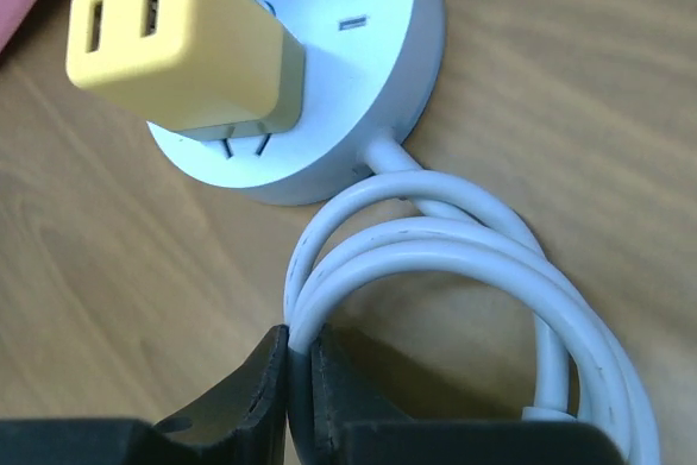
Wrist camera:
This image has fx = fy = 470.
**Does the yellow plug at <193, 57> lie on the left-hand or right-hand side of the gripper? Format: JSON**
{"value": "left"}

